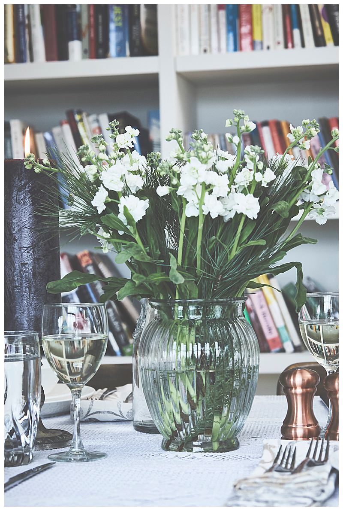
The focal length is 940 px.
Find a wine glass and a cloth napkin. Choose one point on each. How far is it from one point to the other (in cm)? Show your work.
Wine glass: at (75, 358), depth ≈ 111.3 cm
Cloth napkin: at (286, 482), depth ≈ 96.8 cm
Gap in the image plane ≈ 25.8 cm
Depth gap = 111.3 − 96.8 = 14.5 cm
Distance = √(gap in the image plane² + depth gap²) = √(25.8² + 14.5²) = 29.6 cm
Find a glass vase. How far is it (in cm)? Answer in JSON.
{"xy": [199, 373], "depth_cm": 111.7}
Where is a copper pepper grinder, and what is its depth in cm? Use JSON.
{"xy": [299, 404], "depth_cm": 114.3}
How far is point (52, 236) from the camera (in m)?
1.25
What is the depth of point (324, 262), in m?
2.62
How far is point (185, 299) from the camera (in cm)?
113.8
